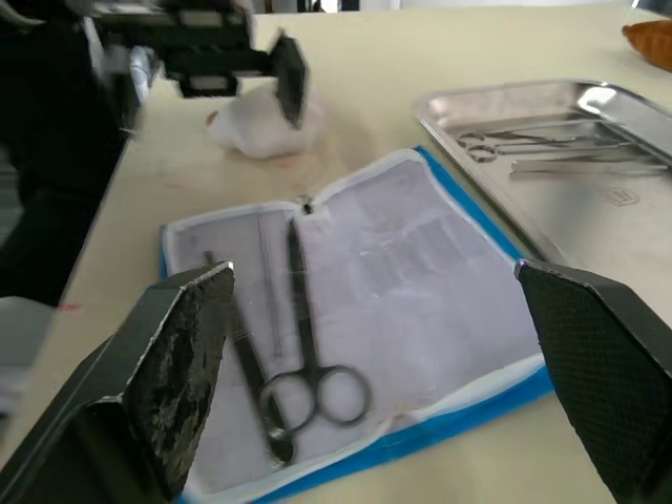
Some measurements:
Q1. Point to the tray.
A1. (546, 137)

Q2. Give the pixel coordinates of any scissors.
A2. (305, 356)

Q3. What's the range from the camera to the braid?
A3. Braid not found.

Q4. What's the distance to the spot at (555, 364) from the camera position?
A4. 0.084 m.

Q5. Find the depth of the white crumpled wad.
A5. 0.293 m.

